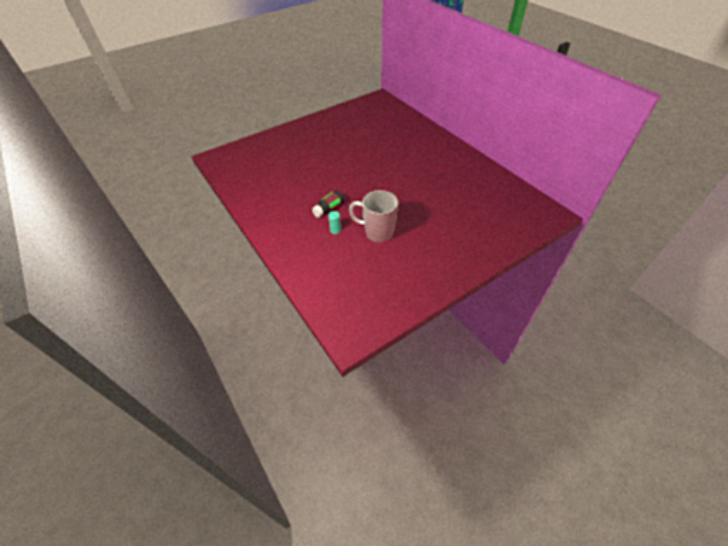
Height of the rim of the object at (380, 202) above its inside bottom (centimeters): 10.7
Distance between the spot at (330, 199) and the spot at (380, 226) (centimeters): 19.6
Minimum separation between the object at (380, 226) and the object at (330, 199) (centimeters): 7.8
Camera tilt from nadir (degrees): 39
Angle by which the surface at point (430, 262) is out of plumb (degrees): 90
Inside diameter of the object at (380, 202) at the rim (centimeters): 8.5
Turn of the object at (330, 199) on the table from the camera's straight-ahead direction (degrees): 45
